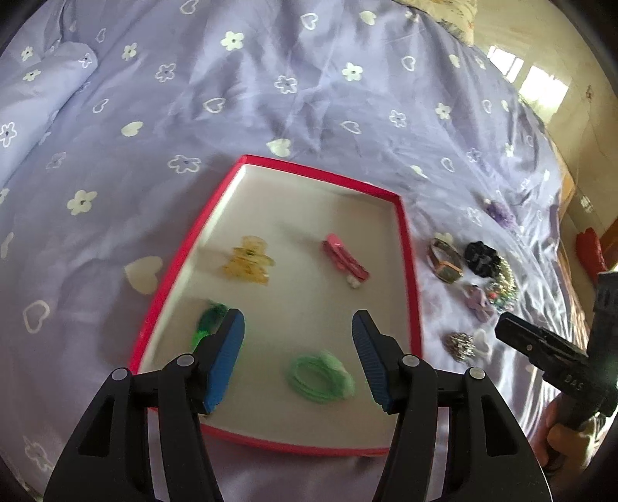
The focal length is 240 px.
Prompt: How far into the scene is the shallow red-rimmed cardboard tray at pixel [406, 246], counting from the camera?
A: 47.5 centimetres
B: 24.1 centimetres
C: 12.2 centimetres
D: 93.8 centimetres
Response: B

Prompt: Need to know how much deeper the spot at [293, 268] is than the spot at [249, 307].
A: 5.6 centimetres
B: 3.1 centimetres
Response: B

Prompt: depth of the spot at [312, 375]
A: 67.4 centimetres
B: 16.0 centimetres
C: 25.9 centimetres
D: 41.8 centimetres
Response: B

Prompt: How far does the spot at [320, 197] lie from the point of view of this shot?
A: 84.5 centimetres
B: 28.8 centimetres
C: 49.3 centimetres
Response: B

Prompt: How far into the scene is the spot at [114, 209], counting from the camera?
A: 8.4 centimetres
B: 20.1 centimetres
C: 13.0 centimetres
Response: B

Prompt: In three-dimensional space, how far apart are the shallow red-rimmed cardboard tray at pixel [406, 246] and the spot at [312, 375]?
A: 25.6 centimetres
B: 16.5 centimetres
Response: B

